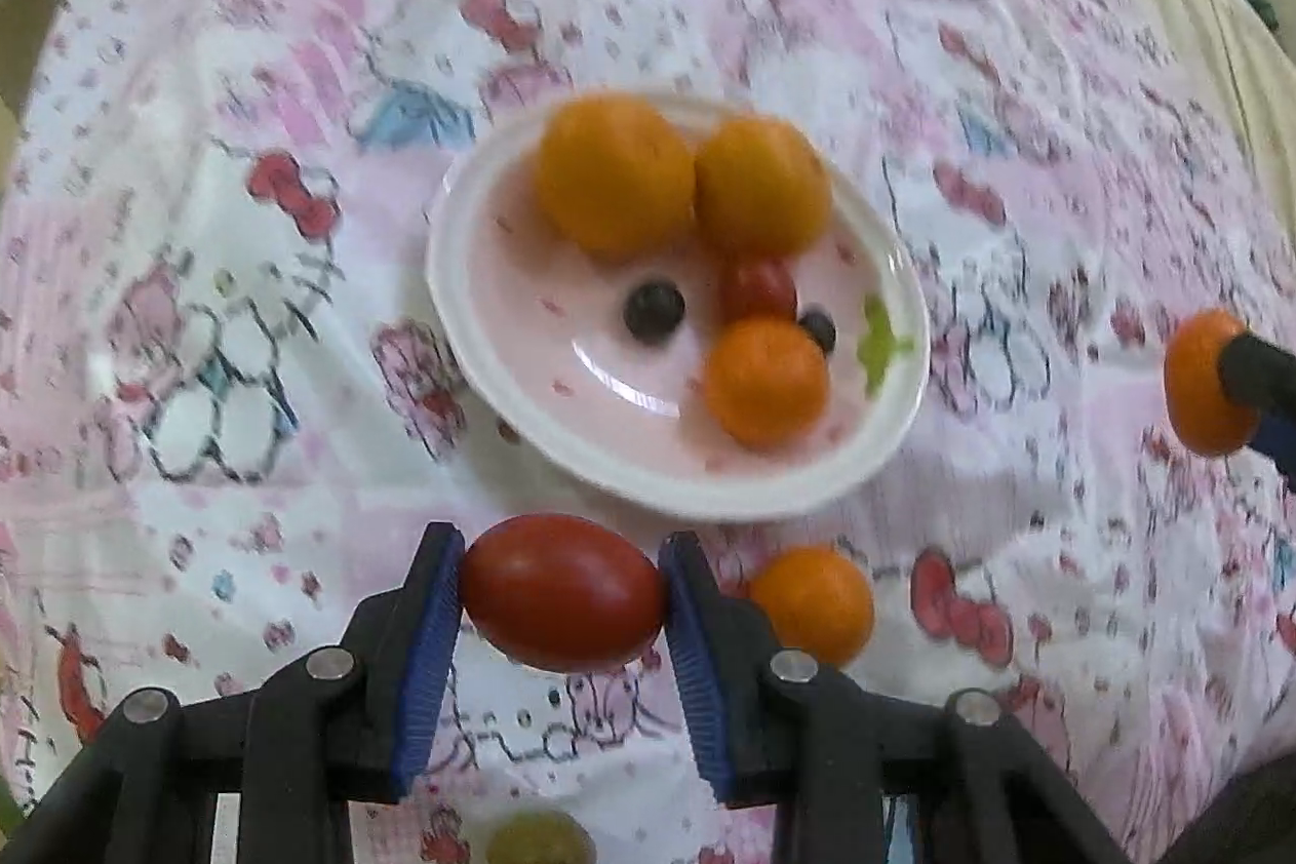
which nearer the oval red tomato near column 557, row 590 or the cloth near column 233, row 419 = oval red tomato
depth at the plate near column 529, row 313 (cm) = 23.3
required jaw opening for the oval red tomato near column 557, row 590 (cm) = 3.7
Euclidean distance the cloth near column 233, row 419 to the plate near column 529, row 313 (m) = 0.113
